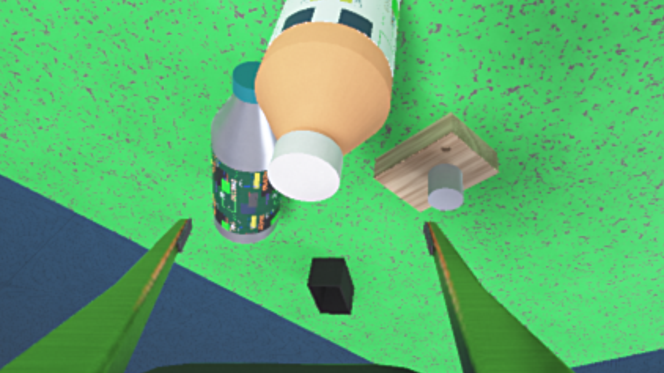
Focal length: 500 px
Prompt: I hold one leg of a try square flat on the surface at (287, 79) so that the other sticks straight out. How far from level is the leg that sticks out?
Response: 31°.

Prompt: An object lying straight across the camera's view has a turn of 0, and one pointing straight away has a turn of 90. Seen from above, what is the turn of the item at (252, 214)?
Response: 81°.

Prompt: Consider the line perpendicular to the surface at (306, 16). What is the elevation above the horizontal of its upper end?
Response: 0°.

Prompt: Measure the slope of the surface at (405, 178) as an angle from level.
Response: 0°.

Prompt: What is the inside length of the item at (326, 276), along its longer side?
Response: 6.2 centimetres.

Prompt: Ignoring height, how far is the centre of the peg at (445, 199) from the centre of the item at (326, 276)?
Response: 23.4 centimetres.

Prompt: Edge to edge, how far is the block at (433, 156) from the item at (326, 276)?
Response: 14.3 centimetres.

